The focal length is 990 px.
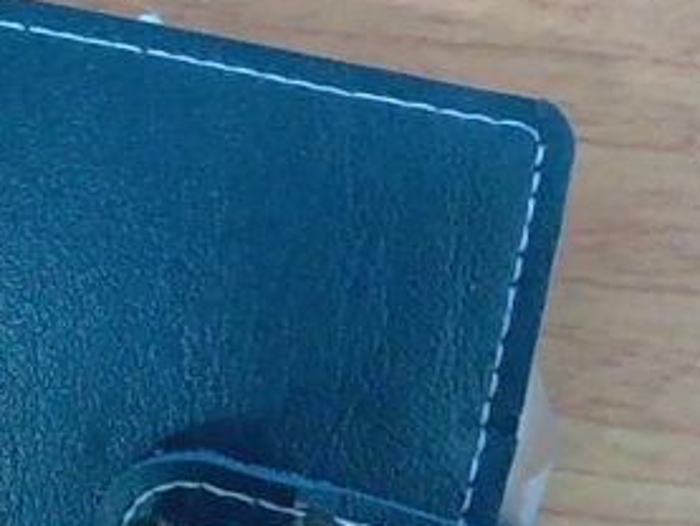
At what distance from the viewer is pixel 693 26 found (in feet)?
0.39

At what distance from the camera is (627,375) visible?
0.383ft

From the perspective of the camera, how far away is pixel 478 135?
100 mm

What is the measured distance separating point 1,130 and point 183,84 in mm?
20

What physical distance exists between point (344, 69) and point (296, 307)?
25 millimetres

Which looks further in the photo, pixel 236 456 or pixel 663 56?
pixel 663 56

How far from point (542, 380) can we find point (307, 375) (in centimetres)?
3.1

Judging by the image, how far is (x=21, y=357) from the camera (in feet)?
0.32

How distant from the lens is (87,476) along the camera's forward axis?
9.7 cm

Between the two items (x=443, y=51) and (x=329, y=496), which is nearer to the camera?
(x=329, y=496)

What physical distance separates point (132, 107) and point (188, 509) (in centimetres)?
4.0

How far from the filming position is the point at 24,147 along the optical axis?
9.9cm

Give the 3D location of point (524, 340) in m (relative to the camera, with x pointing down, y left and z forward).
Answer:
(0.007, -0.017, 0.100)

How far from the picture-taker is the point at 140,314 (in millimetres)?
98

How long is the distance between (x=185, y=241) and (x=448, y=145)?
28 mm

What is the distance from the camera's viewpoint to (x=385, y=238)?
9.9 cm

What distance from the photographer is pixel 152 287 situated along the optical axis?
9.8 cm

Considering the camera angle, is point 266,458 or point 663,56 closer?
point 266,458

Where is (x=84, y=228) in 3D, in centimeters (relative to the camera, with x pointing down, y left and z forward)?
(-0.3, 2.7, 9.9)

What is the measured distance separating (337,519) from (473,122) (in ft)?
0.14

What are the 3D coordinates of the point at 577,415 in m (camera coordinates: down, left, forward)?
(0.017, -0.025, 0.116)
